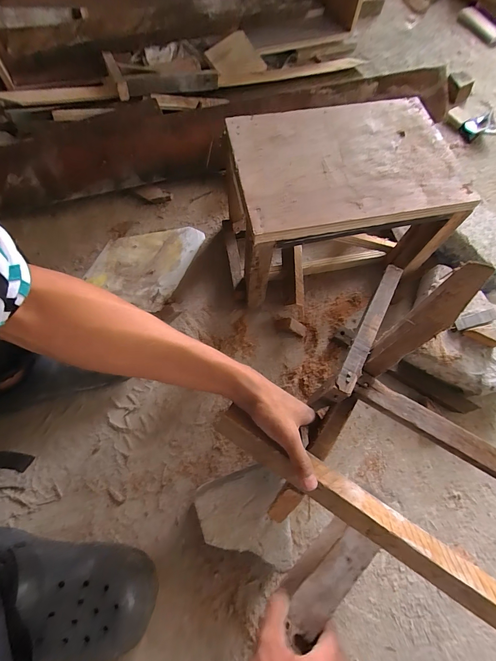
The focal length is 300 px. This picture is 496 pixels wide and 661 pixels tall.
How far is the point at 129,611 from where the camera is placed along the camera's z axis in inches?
14.26

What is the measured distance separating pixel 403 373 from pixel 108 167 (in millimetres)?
708

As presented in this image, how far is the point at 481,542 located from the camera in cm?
46.2

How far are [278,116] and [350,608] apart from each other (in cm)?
73.9

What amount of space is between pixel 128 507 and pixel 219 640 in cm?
21.2

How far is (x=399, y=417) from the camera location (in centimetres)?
36.0

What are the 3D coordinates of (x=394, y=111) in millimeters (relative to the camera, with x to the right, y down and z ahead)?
(235, -352, 489)

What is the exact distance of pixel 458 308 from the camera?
0.245 metres

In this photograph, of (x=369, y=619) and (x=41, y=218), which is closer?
(x=369, y=619)

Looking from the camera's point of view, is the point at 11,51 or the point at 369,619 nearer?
the point at 369,619

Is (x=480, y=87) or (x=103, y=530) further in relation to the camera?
(x=480, y=87)

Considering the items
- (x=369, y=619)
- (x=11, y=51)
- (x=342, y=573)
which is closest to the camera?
(x=342, y=573)

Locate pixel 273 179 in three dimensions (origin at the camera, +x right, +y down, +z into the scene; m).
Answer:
(0.035, -0.214, 0.430)

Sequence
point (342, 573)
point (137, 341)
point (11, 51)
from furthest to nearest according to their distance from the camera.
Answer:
1. point (11, 51)
2. point (342, 573)
3. point (137, 341)

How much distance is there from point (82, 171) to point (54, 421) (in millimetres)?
505

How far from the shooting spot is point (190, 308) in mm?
587

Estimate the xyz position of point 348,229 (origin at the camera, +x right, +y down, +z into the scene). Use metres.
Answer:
(0.139, -0.140, 0.422)

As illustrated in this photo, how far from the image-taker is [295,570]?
364mm

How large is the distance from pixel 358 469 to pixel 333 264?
381 millimetres

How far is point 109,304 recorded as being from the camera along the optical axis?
290mm

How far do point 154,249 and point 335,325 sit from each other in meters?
0.397

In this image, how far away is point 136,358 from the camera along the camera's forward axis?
0.999 feet

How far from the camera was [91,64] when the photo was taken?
710mm
